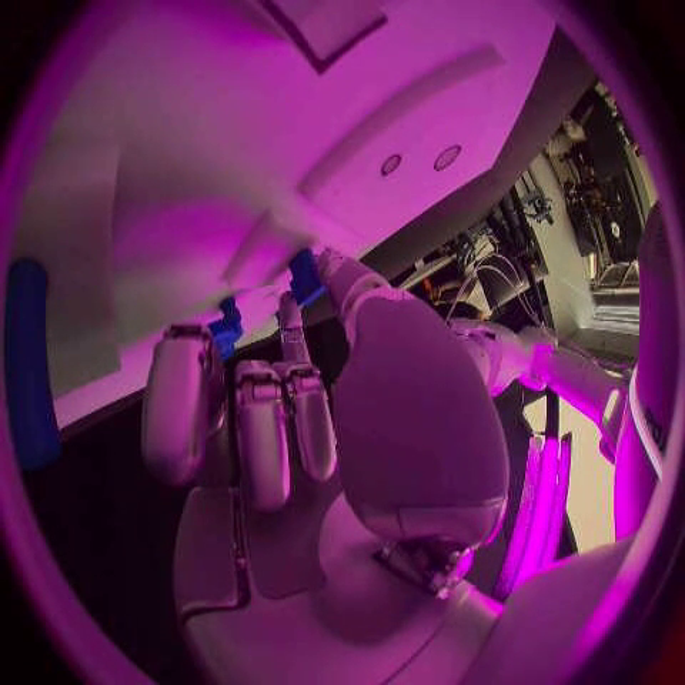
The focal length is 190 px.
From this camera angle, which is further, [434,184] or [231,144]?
[434,184]

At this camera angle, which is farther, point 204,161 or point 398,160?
point 398,160

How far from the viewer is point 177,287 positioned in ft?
0.27

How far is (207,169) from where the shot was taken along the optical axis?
0.149 feet

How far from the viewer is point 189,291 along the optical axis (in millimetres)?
92

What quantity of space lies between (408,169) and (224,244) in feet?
0.36

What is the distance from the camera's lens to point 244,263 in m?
0.10

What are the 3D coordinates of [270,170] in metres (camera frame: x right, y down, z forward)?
(-0.026, -0.055, 0.062)

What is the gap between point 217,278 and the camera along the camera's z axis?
10.3 centimetres

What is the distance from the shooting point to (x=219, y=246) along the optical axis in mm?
81

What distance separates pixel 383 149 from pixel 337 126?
2.5 centimetres

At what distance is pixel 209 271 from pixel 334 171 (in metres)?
0.08

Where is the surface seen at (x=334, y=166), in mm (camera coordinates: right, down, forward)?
(-1, -63, 72)

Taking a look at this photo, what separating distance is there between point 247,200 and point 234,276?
45 millimetres

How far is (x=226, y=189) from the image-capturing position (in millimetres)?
57

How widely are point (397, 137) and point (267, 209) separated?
6.7 cm

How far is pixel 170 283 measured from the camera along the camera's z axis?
0.07 meters

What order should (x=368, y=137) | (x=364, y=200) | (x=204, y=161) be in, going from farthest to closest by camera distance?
(x=364, y=200), (x=368, y=137), (x=204, y=161)

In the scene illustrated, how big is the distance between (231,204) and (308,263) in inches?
2.32

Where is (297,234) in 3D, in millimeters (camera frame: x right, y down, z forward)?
(-24, -51, 106)

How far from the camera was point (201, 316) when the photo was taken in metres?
0.13

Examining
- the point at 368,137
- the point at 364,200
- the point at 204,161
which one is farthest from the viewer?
the point at 364,200

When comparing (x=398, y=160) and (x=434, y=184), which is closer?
(x=398, y=160)
